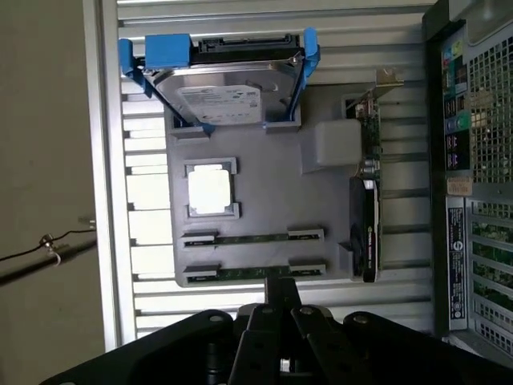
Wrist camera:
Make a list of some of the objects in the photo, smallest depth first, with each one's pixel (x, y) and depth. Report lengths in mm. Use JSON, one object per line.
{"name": "hard drive", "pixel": [210, 84], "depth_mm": 211}
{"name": "gray plastic tray", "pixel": [272, 192], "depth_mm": 336}

